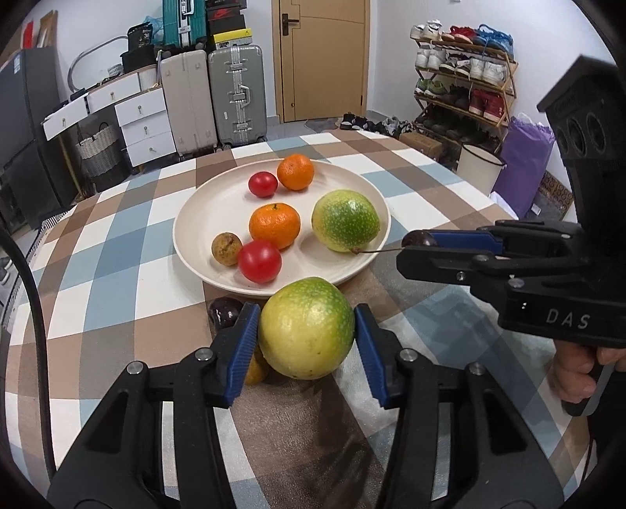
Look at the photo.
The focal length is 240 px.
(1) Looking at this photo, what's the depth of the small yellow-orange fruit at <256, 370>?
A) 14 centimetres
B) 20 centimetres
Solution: A
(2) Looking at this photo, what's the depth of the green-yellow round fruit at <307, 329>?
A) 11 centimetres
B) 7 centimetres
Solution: A
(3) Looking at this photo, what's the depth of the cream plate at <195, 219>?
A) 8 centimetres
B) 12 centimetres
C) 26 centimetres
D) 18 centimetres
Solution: C
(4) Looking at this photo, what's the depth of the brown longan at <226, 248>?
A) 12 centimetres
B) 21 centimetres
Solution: B
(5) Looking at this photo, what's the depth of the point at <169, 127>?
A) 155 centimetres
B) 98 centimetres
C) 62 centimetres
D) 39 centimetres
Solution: A
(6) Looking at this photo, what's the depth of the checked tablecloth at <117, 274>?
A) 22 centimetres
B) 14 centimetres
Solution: A
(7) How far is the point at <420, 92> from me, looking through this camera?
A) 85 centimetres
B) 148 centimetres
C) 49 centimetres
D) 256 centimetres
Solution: B
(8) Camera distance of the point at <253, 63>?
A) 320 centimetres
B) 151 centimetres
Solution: B
